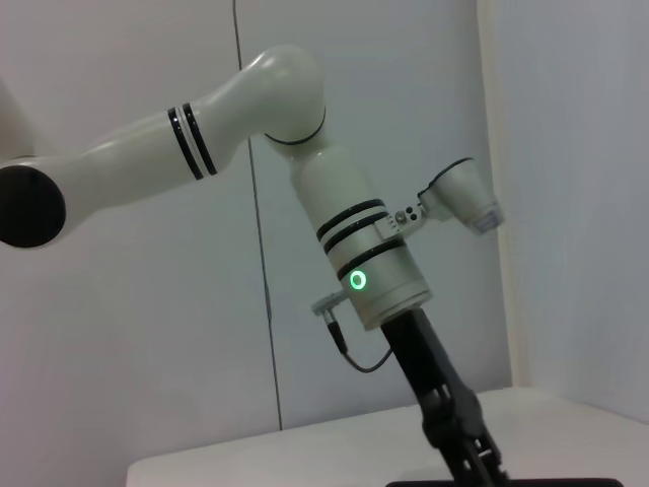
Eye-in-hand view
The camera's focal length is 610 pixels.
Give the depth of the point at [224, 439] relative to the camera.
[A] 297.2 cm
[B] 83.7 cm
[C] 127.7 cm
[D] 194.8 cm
B
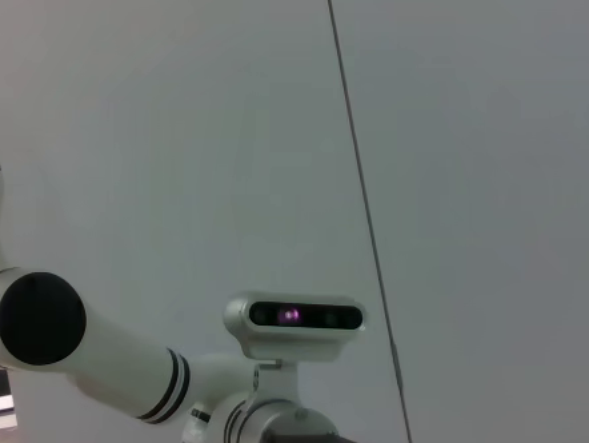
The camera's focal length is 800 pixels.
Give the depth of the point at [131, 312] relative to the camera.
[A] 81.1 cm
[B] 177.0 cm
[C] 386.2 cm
A
